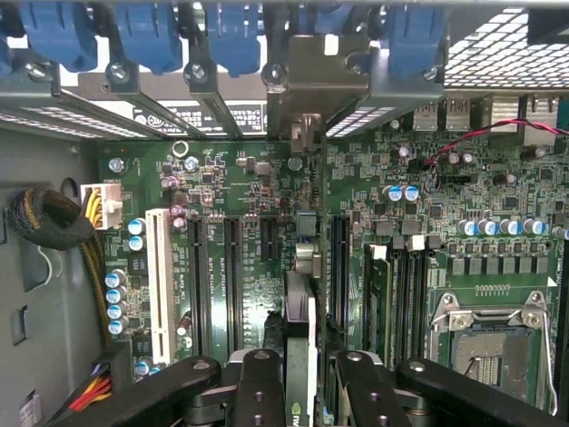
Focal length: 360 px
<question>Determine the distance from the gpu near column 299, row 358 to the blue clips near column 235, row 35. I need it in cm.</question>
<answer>10.5 centimetres</answer>
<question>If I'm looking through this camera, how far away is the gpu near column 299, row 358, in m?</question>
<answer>0.128 metres</answer>
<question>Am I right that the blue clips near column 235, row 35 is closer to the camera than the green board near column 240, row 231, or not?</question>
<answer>yes</answer>
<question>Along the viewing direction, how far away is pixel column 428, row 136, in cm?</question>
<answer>20.3 centimetres</answer>
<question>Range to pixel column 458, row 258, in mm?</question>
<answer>213 millimetres</answer>
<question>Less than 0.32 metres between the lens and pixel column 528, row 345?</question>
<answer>yes</answer>
